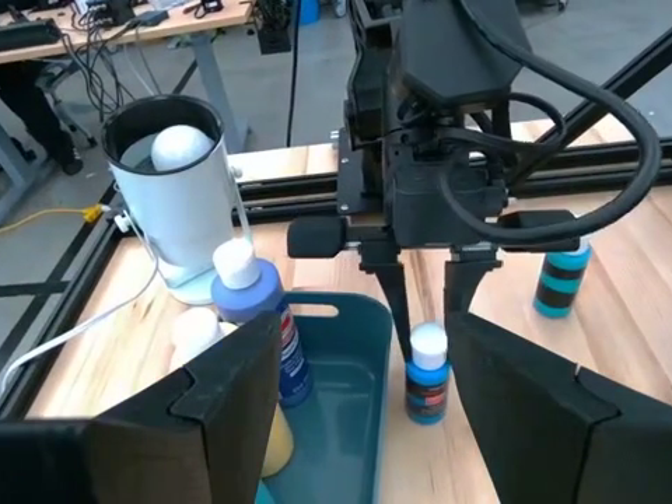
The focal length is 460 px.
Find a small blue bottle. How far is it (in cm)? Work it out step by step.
Pixel: (564, 265)
Edges: (542, 268), (581, 282)
Span in pixels = sqrt((581 - 542)^2 + (282 - 268)^2) = 41 px
True span ≈ 3.4 cm
Distance from the camera = focal length * true span / span in pixels = 460 * 3.4 / 41 = 38.1 cm
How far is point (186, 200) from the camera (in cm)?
39.7
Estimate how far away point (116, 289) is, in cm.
53.8
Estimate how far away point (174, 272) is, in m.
0.486
